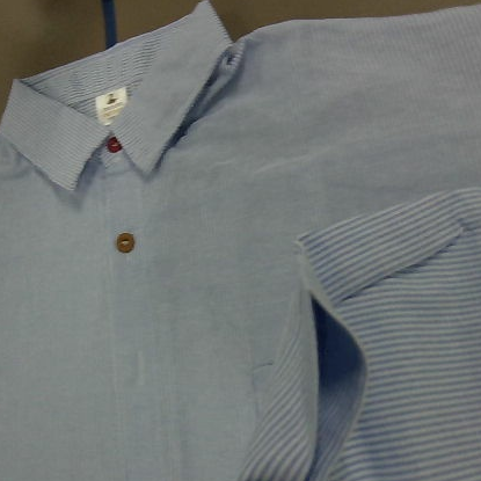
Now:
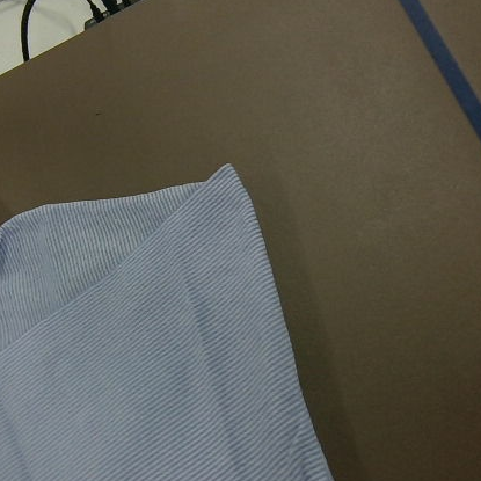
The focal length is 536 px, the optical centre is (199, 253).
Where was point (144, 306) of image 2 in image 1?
[414, 136]
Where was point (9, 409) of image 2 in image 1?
[244, 227]
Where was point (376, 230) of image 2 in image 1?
out of view
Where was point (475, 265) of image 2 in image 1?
out of view
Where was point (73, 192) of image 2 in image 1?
[327, 8]
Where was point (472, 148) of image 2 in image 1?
out of view
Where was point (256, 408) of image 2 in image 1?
out of view
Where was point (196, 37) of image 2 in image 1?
out of view
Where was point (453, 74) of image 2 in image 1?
out of view
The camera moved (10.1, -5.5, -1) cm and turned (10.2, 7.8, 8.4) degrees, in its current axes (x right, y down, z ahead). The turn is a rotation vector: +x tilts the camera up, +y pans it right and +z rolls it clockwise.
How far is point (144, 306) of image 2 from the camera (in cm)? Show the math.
Match in image 1: (414, 136)
Lens distortion: small
Corrected for the turn = (414, 136) rotated by (-10.2, -7.8, -8.4) degrees = (318, 213)
Disparity in x = 318 - 144 = 174 px
Pixels from centre = 318 - 199 = 119 px
Depth = (focal length · move right - pixels from centre · move ahead) / disparity = (536 · 10.1 - 119 · (-1)) / 174 = (5413.6 - (-119)) / 174 = 5532.6 / 174 = 31.8 cm
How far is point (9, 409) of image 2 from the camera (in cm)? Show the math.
Match in image 1: (244, 227)
Lens distortion: small
Corrected for the turn = (244, 227) rotated by (-10.2, -7.8, -8.4) degrees = (174, 322)
Disparity in x = 174 - 9 = 165 px
Pixels from centre = 174 - 199 = -25 px
Depth = (focal length · move right - pixels from centre · move ahead) / disparity = (536 · 10.1 - (-25) · (-1)) / 165 = (5413.6 - 25) / 165 = 5388.6 / 165 = 32.7 cm
